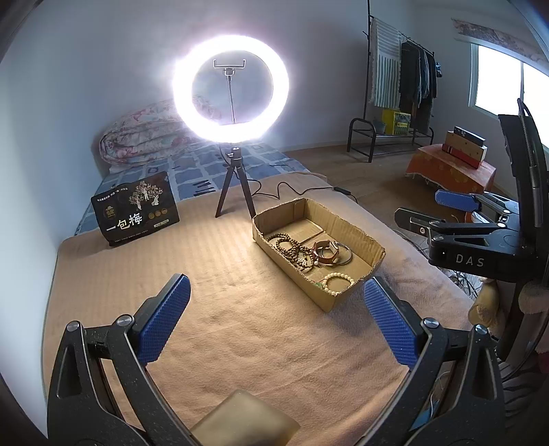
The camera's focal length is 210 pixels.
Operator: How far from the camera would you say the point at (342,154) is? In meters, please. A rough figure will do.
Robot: Its depth is about 1.96 meters.
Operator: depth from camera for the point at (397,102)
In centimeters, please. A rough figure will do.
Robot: It's about 176 centimeters away.
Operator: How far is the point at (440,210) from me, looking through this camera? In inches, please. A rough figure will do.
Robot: 46 inches.
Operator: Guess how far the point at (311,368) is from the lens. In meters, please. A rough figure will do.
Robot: About 0.26 meters from the camera.
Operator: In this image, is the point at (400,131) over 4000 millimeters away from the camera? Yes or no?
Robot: No
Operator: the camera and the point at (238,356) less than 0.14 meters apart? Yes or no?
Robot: No
